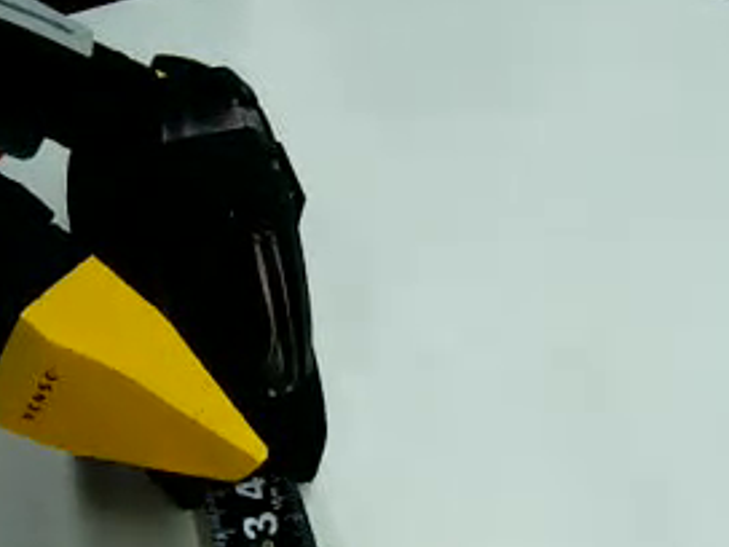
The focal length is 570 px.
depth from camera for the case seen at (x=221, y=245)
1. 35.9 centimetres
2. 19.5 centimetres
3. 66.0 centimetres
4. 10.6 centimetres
4. 10.6 centimetres
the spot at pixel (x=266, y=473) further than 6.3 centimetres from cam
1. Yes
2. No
1. Yes
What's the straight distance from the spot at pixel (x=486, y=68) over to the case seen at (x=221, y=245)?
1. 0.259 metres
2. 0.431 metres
1. 0.259 metres
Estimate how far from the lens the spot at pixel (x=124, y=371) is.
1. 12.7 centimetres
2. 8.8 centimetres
2. 8.8 centimetres
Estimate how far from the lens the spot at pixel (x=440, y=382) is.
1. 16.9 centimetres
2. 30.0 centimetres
1. 16.9 centimetres
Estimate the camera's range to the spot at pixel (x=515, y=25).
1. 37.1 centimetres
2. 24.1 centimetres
1. 37.1 centimetres
